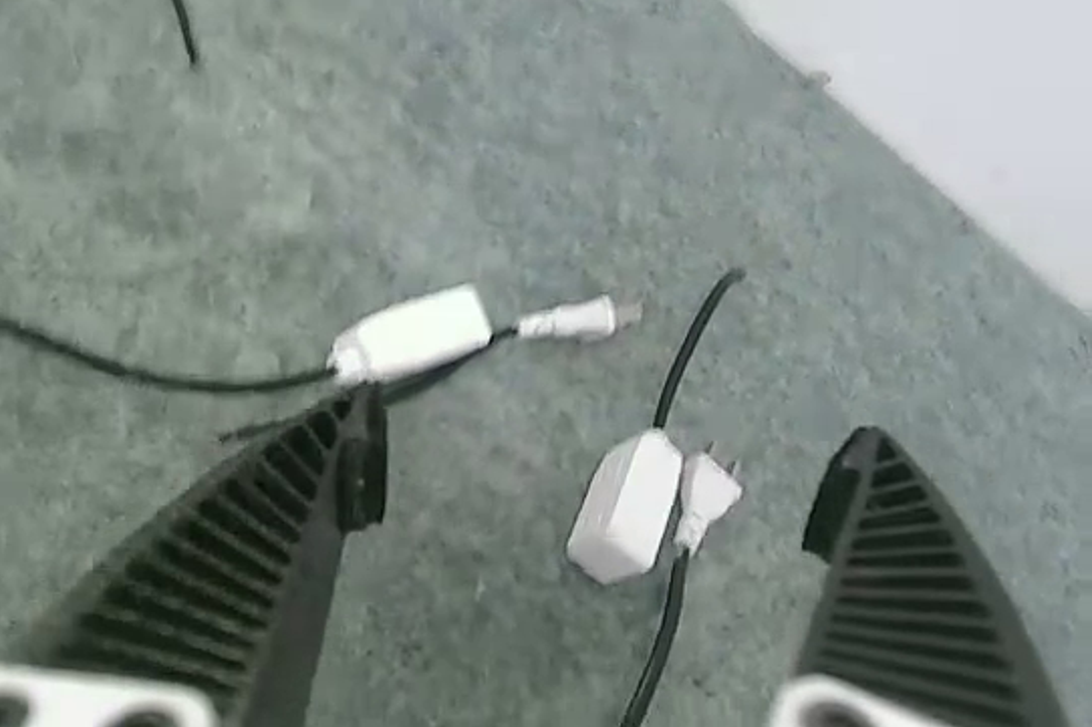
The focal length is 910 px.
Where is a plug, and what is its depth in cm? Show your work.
Position in the image: (615, 540)
Edge pixels: (600, 582), (656, 429)
Apparent span = sqrt((656 - 600)^2 + (582 - 429)^2) = 163 px
True span ≈ 6.0 cm
Depth = focal length * true span / apparent span = 910 * 6.0 / 163 = 33.5 cm
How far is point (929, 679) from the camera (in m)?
0.08
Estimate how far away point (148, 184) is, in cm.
31.0
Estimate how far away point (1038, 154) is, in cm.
55.8
